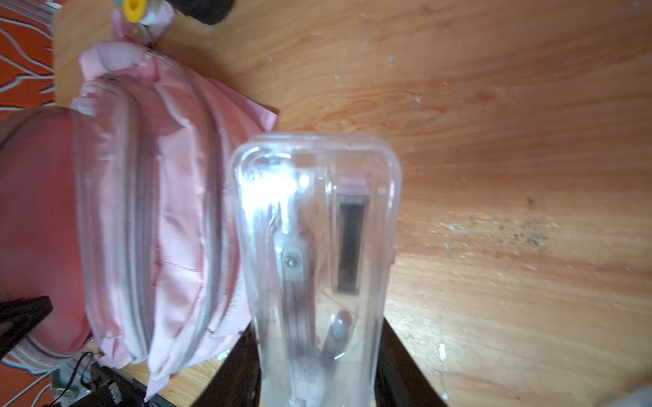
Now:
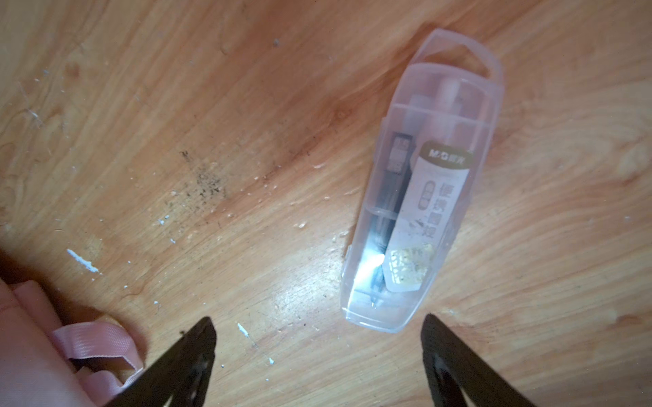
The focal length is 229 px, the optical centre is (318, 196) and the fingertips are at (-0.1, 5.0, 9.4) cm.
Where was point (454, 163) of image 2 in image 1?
out of view
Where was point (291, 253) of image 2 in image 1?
[567, 337]
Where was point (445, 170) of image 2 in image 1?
out of view
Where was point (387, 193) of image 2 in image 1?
out of view
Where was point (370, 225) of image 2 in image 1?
out of view
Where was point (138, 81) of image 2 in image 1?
[541, 133]
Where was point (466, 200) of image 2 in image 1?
out of view
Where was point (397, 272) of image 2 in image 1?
out of view
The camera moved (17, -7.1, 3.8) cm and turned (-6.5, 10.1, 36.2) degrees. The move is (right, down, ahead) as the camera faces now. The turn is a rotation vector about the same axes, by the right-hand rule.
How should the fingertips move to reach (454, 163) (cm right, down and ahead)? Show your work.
In image 1: out of view, so can't triangulate
Estimated depth ≈ 9.9 cm
Right of the camera = (x - centre x) × depth / focal length = (454 - 318) × 9.9 / 229 = 5.9 cm
Down from the camera = (y - centre y) × depth / focal length = (163 - 196) × 9.9 / 229 = -1.4 cm
Offset = (right, down, depth) - fingertips = (5.9, -1.4, 9.9) - (-0.1, 5.0, 9.4) = (6.0, -6.4, 0.5) cm
Would closing now pinch that exact spot? no
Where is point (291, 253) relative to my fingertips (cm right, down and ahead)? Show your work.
In image 1: (567, 337)
Lens distortion: small
Corrected for the turn = (567, 337) rotated by (6.5, -10.1, -36.2) degrees = (510, 157)
Shift in x = 510 - 291 = 219 px
Pixels from centre = 510 - 318 = 192 px
Depth = (focal length × move right - pixels from centre × move ahead) / shift = (229 × 17 - 192 × 3.8) / 219 = (3893 - 729.6) / 219 = 3163.4 / 219 = 14.4 cm
Right of the camera ≈ -1.7 cm
Down from the camera ≈ 3.4 cm
Offset = (right, down, depth) - fingertips = (-1.7, 3.4, 14.4) - (-0.1, 5.0, 9.4) = (-1.6, -1.6, 5.0) cm
Would closing now pinch that exact spot? no
